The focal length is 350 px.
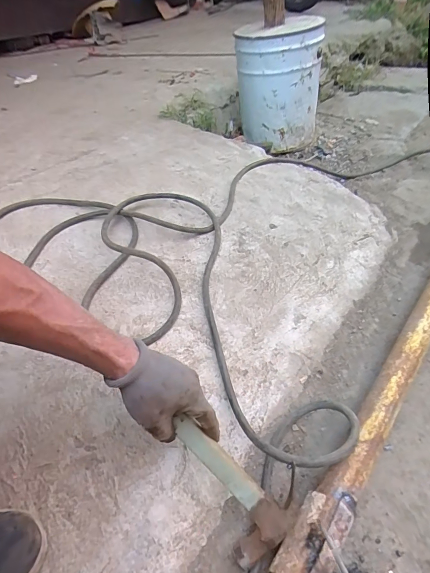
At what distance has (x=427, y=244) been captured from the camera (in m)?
0.89

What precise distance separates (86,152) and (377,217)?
0.82m

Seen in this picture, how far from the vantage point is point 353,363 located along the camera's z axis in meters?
0.64

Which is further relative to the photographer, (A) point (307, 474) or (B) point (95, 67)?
(B) point (95, 67)

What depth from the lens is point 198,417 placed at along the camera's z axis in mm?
415

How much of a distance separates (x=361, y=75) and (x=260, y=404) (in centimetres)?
240.5

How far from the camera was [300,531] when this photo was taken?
0.40 meters

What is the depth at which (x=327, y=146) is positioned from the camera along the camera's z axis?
134.3cm

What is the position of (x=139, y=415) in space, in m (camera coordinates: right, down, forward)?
(-0.084, 0.143, 0.387)

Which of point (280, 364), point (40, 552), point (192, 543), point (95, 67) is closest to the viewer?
point (40, 552)

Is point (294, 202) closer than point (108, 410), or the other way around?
point (108, 410)

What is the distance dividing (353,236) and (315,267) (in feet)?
0.56

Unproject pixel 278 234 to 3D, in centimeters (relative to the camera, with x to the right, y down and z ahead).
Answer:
(14.7, -12.1, 80.7)

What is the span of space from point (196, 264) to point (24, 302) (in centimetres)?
41.1

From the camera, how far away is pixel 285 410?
566mm

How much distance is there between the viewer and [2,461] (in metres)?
0.46

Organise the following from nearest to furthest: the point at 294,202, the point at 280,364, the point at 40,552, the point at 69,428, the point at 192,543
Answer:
the point at 40,552, the point at 192,543, the point at 69,428, the point at 280,364, the point at 294,202

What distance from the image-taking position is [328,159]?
49.67 inches

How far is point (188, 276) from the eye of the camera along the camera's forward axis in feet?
2.26

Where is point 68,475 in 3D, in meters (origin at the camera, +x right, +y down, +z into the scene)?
(-0.192, 0.248, 0.458)

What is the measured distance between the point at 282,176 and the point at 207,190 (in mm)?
241

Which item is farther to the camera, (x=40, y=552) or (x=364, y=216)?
(x=364, y=216)

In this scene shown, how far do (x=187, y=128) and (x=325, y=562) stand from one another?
3.819 feet
